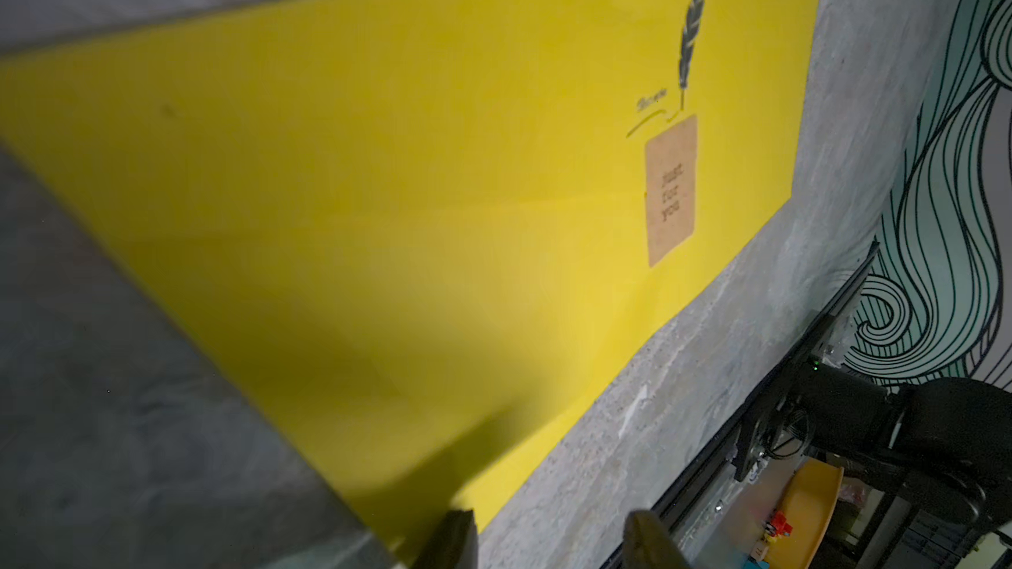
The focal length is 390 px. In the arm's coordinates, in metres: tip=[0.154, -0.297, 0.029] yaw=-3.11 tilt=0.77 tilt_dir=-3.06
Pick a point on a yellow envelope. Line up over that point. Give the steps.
Yellow envelope: at (353, 168)
Spot straight below the gripper: (494, 471)
Gap right in the picture ≈ -0.024 m
Gap up in the picture ≈ 0.078 m
Picture right, in the arm's axes = (cos(yaw), sin(yaw)) = (cos(-3.11), sin(-3.11)) = (-1.000, -0.032)
Picture up, in the arm's axes = (-sin(yaw), cos(yaw)) = (0.032, -1.000)
Move = gap right × picture right + gap up × picture up = -0.024 × (-1.000, -0.032) + 0.078 × (0.032, -1.000) = (0.026, -0.077) m
New position = tip + move = (0.154, -0.297) + (0.026, -0.077) = (0.180, -0.374) m
Length of the move = √(0.026² + (-0.077)²) = 0.081 m
Lined up to begin with (within 0.02 m)? 0.081 ≥ 0.02, so no
